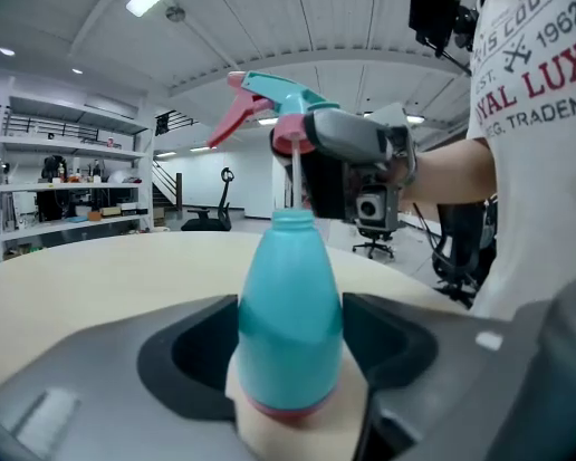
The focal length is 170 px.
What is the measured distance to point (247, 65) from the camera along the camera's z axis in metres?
1.699

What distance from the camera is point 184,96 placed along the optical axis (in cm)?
244.4

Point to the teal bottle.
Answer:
[288, 318]

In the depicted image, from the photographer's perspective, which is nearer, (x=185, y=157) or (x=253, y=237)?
(x=253, y=237)

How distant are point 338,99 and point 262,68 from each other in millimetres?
1746

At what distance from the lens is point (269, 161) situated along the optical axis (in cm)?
484.8

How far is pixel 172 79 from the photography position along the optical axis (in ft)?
6.069

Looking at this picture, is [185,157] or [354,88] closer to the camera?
[354,88]

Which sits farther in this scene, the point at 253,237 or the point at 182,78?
the point at 182,78

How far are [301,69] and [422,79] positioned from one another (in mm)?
1963

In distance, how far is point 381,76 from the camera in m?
1.793

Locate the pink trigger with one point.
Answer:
(227, 123)

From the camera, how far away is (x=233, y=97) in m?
2.696

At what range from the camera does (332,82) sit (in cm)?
213.9

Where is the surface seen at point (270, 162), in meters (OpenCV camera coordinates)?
(-0.532, -2.082, 4.857)

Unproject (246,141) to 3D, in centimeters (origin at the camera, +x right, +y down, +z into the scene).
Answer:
(-134.2, -282.8, 480.7)

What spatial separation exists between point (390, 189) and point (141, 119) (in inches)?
136.41

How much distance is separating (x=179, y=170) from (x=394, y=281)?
282.33 inches

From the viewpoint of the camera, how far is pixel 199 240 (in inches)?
20.86
